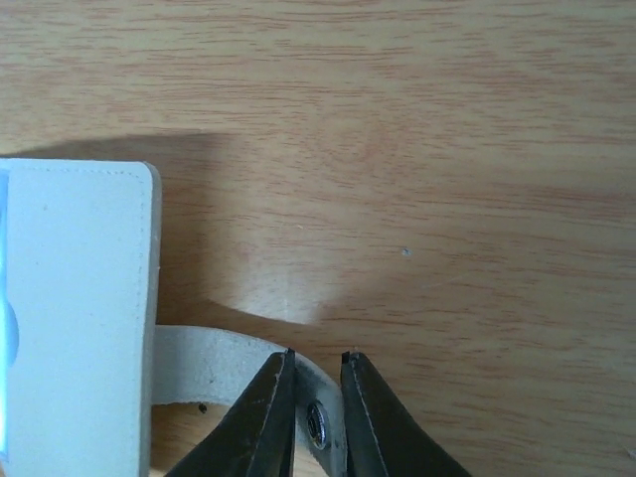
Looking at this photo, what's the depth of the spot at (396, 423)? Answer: 0.061 m
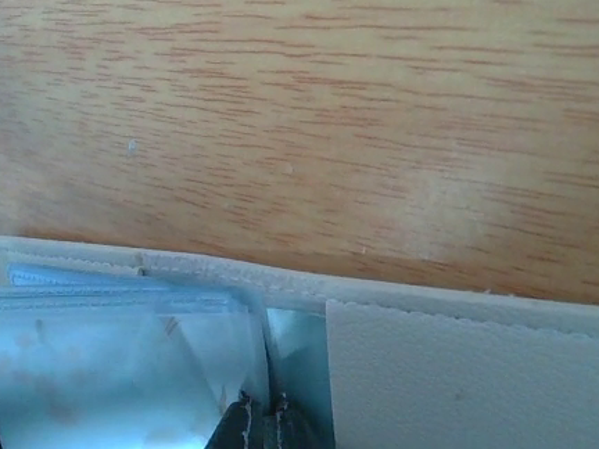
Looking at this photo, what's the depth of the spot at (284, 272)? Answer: 0.086 m
